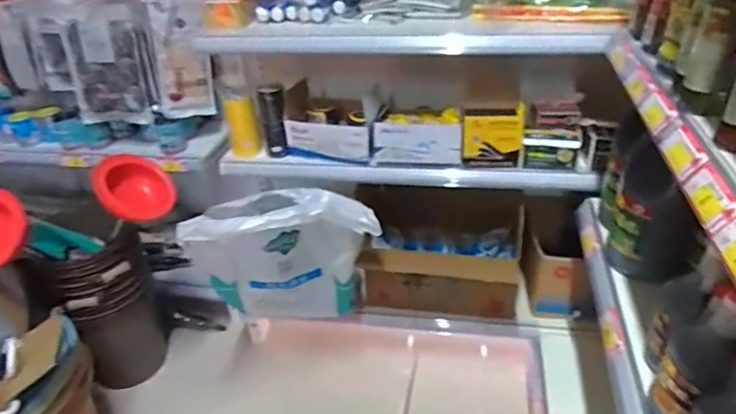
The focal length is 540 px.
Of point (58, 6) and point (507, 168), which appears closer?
point (507, 168)

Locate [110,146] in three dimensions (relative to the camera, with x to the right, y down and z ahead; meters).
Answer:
(-0.711, -0.168, 1.490)

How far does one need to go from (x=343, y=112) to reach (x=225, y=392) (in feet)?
2.887

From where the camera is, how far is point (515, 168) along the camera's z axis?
1.194 meters

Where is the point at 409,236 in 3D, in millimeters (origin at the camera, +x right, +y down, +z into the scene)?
(135, 95, 1762)

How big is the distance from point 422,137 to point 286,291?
1.533ft

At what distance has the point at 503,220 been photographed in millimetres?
1686

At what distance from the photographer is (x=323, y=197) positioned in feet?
3.707

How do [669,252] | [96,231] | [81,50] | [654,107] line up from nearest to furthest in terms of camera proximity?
[654,107] → [669,252] → [81,50] → [96,231]

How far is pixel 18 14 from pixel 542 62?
135.7cm

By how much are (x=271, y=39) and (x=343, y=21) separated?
162 mm

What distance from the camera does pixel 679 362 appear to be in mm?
632

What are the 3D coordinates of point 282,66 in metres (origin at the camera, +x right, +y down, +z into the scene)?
(-0.244, -0.400, 1.534)

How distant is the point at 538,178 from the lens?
118.5 centimetres

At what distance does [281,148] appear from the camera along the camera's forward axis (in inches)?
51.79

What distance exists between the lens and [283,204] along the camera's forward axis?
111.2cm

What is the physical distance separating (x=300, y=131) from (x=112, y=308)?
25.61 inches

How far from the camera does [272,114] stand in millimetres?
1270

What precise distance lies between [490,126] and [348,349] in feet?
2.627

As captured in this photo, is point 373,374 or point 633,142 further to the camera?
point 373,374

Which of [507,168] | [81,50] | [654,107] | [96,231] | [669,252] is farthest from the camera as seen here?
[96,231]

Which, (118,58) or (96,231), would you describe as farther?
(96,231)

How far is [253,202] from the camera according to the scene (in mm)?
1133
